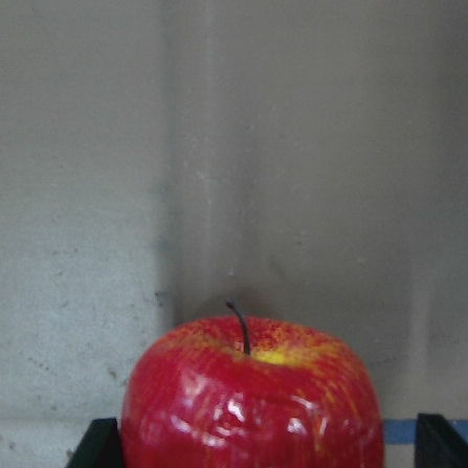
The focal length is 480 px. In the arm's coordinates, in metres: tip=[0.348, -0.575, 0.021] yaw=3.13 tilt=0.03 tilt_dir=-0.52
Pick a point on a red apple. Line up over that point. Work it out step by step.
Red apple: pixel (279, 423)
Where the gripper would land: (265, 429)
Error right in the picture: about 0.003 m
Error up in the picture: about 0.019 m
Picture right, in the arm's axes = (cos(yaw), sin(yaw)) = (cos(3.13), sin(3.13)) = (-1.000, 0.012)
Picture up, in the arm's axes = (-sin(yaw), cos(yaw)) = (-0.012, -1.000)
Move = error right * picture right + error up * picture up = 0.003 * (-1.000, 0.012) + 0.019 * (-0.012, -1.000) = (-0.003, -0.019) m
Goal = tip + move = (0.348, -0.575) + (-0.003, -0.019) = (0.345, -0.594) m
Distance to move = sqrt((-0.003)^2 + (-0.019)^2) = 0.019 m
Lined up before the move (within 0.02 m)? 0.019 < 0.02, so yes
